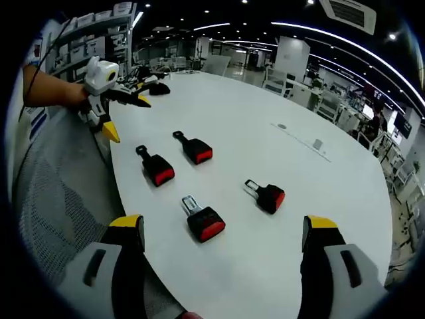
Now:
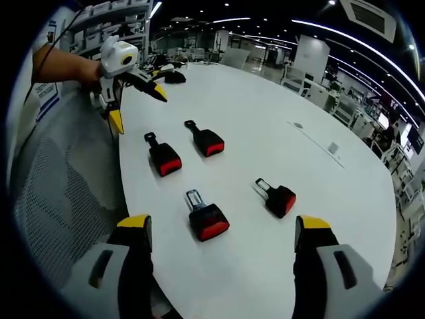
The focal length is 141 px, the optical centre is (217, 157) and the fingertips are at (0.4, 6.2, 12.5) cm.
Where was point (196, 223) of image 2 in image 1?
[194, 226]
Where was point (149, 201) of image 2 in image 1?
[148, 210]
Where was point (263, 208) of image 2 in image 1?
[255, 206]
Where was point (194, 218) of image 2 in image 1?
[192, 221]
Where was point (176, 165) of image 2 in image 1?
[169, 174]
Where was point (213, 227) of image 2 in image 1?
[211, 228]
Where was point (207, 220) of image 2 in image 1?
[204, 223]
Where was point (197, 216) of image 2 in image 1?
[195, 219]
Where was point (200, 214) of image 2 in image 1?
[197, 218]
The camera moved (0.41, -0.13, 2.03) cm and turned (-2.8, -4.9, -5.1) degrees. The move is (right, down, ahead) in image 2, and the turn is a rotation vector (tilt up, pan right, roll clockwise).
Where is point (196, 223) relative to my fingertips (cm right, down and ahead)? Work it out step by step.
In image 1: (194, 226)
Lens distortion: small
Corrected for the turn = (194, 226) rotated by (2.8, 4.9, 5.1) degrees = (201, 215)
Parallax in y = 215 - 223 = -8 px, too small to triangulate
Estimated depth ≈ 19.3 cm
Right of the camera ≈ -3.1 cm
Down from the camera ≈ 9.8 cm
From the fingertips = (right, down, depth) - fingertips = (-3.1, 9.8, 19.3) - (0.4, 6.2, 12.5) = (-3.5, 3.6, 6.8) cm
Between the fingers? no
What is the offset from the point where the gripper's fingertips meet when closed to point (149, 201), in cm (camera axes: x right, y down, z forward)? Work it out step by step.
In image 1: (148, 210)
Lens distortion: too large to triangulate
Estimated depth ≈ 22.9 cm
Right of the camera ≈ -12.4 cm
Down from the camera ≈ 7.9 cm
From the fingertips = (right, down, depth) - fingertips = (-12.4, 7.9, 22.9) - (0.4, 6.2, 12.5) = (-12.8, 1.7, 10.4) cm
Between the fingers? no
